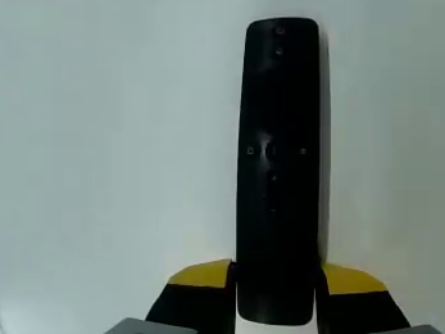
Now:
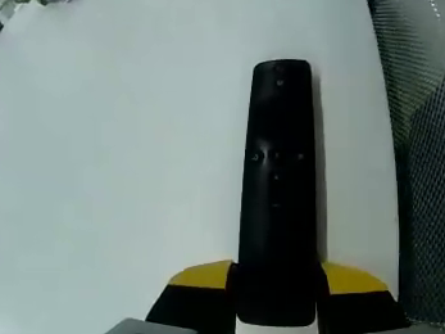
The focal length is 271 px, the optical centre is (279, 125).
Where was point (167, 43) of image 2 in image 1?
out of view
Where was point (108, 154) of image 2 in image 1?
[181, 150]
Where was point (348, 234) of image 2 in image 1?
out of view
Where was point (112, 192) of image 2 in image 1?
[206, 201]
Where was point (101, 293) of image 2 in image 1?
hidden
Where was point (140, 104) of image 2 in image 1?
[213, 71]
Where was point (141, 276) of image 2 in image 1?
hidden
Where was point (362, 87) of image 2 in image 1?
out of view
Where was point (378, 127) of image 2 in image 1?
out of view
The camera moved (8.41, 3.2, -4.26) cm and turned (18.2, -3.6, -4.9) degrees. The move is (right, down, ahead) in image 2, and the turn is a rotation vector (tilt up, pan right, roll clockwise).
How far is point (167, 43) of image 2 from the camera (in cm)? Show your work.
Same point in image 1: out of view, so can't triangulate
Depth ≈ 22.7 cm
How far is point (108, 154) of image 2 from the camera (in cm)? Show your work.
Same point in image 1: (181, 150)
Lens distortion: too large to triangulate
Depth ≈ 18.0 cm
